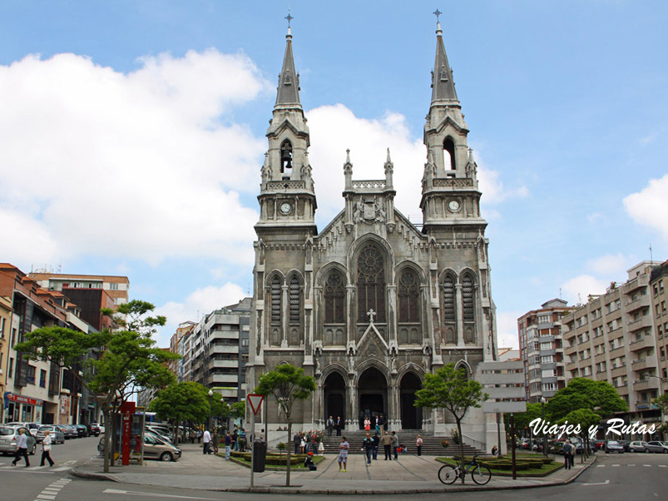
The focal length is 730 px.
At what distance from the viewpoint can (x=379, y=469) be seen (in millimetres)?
32809

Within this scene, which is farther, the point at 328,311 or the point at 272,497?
the point at 328,311

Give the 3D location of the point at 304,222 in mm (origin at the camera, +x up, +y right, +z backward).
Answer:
(2163, -2322, -56257)

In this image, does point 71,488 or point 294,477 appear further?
point 294,477

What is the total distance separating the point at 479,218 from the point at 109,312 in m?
32.1

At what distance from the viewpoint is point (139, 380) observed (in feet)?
116

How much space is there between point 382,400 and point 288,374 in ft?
35.9

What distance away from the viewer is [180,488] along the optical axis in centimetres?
2187

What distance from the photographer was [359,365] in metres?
52.6

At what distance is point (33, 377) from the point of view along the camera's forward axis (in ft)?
215

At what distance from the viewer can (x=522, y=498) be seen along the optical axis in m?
20.8

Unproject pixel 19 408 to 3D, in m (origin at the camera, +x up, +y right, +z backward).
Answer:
(-13.50, -26.93, -61.84)

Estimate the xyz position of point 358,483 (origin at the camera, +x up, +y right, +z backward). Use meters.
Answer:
(-7.98, 0.83, -24.82)

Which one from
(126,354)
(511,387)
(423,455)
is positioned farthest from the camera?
(423,455)

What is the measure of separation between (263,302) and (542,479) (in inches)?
1173

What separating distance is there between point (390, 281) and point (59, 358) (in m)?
27.8

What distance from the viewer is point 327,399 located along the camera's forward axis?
53998mm

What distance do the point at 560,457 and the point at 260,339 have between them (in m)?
24.1

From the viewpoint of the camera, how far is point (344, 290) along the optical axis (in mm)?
55170

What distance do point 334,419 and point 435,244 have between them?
15.1m

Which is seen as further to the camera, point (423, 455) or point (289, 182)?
point (289, 182)

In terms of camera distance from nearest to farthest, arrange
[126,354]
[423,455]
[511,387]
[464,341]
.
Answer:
[511,387] → [126,354] → [423,455] → [464,341]

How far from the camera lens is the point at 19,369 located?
61.1 meters
